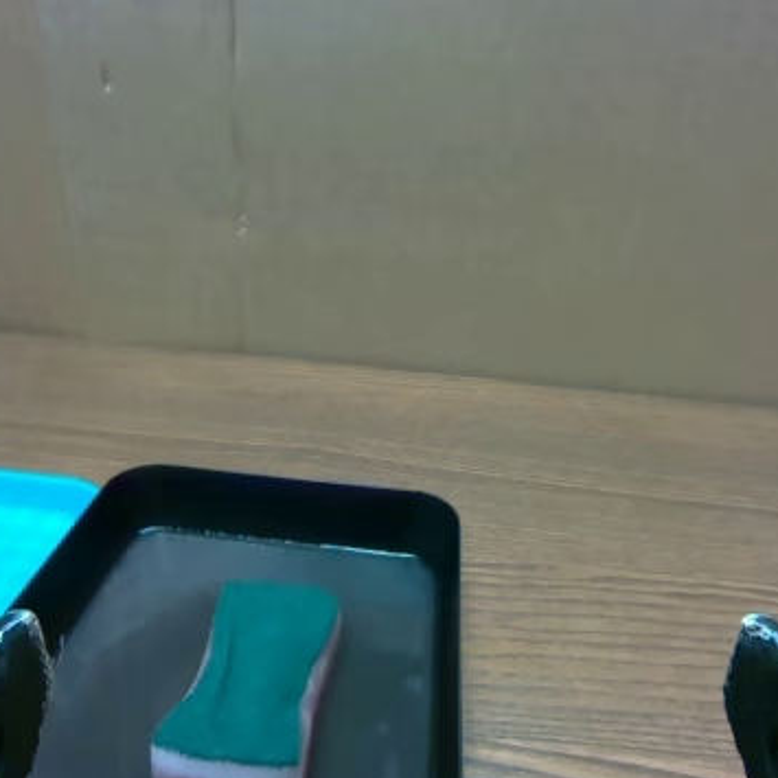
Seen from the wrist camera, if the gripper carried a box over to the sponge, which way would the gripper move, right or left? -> left
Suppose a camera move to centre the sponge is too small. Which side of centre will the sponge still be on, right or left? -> left
